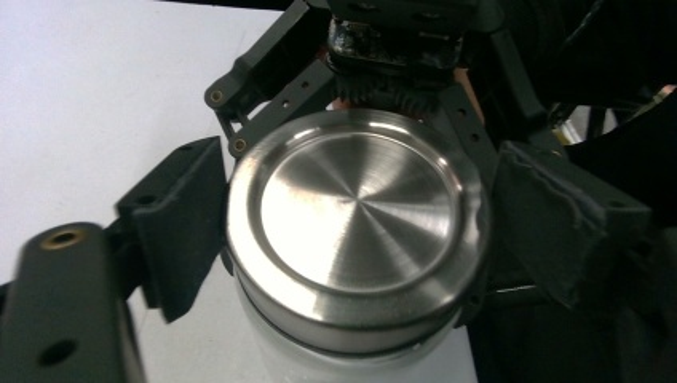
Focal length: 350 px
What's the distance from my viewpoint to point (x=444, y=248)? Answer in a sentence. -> Point (x=444, y=248) sits about 0.084 metres away.
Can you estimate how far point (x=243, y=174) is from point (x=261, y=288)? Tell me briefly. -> Close to 0.032 metres.
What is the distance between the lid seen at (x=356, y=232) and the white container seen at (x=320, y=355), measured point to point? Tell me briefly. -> Estimated: 0.034 metres.
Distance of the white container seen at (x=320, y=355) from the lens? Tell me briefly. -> Roughly 0.090 metres.
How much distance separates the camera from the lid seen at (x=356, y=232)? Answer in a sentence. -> I'd estimate 0.086 metres.
